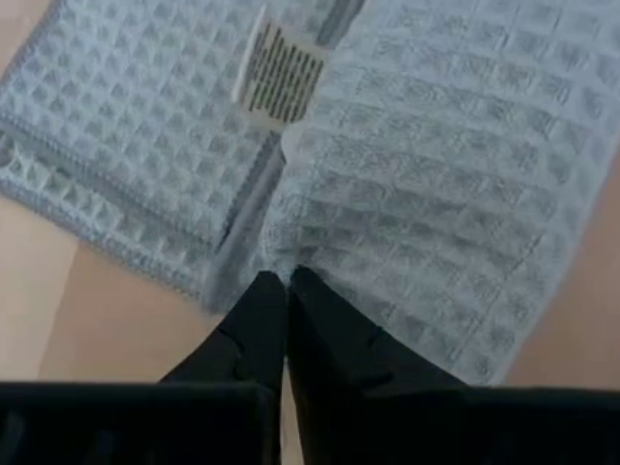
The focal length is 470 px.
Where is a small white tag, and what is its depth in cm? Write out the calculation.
Location: (283, 61)
Opposite edges: (258, 122), (292, 36)
Size in the image = √((292 − 258)² + (122 − 36)²) = 92 px
Real size ≈ 2.4 cm
Depth = focal length × real size / size in the image = 470 × 2.4 / 92 = 12.3 cm
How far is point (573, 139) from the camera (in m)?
0.100
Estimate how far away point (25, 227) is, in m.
0.132
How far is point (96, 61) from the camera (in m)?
0.135
